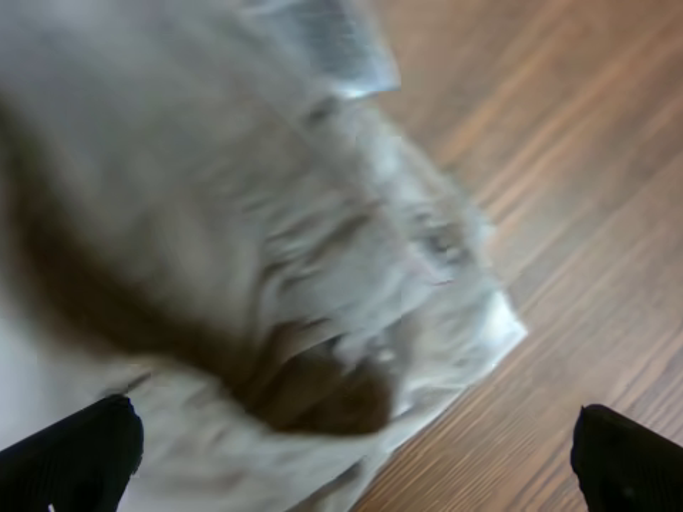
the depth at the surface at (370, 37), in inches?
Approx. 6.2 in
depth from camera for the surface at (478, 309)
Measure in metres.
Approx. 0.203 m
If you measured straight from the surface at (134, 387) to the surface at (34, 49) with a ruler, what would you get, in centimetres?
Approx. 12.7 cm
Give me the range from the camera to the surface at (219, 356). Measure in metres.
Approx. 0.192 m
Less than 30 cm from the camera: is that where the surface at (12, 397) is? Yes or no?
Yes
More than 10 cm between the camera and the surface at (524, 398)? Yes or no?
Yes
